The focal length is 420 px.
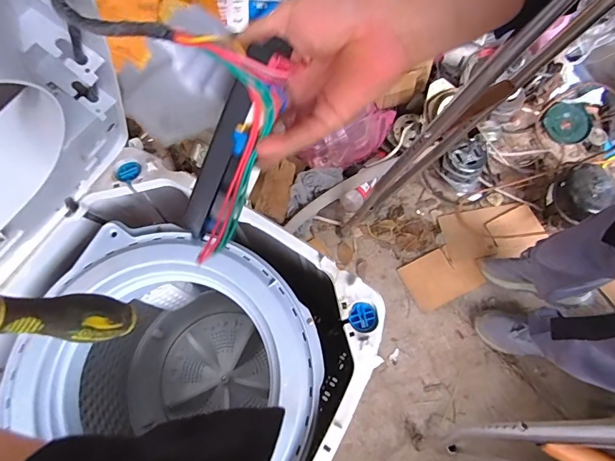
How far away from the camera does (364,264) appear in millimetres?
1194

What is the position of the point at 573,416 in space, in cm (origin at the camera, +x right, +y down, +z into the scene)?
(70.4, 49.1, 110.9)

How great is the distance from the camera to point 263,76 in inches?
10.30

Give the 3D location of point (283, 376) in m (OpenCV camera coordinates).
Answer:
(-0.028, 0.176, 0.505)

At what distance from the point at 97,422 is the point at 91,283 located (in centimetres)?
28.4

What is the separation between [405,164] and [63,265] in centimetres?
91.9

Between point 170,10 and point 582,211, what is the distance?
3.679 ft

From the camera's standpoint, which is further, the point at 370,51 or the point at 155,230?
the point at 155,230

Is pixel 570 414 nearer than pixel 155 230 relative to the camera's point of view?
No

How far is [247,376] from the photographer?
0.855 m

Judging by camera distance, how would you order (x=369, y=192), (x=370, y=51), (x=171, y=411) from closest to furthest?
(x=370, y=51), (x=171, y=411), (x=369, y=192)

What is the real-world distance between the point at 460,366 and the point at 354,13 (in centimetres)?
104.8

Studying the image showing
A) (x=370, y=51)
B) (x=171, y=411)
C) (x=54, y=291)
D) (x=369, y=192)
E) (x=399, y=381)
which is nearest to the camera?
(x=370, y=51)

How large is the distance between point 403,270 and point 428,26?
97.4 cm

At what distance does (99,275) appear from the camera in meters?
0.550

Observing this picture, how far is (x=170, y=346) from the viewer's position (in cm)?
87.0

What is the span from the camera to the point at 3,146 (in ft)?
1.446

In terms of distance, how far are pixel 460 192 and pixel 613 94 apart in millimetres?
545

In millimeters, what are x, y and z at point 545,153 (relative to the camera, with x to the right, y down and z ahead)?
(725, -234, 1277)

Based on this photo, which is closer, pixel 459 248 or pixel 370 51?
pixel 370 51

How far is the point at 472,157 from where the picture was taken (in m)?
1.197

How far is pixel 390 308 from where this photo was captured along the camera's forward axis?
1.158m

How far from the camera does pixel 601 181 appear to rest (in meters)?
1.063
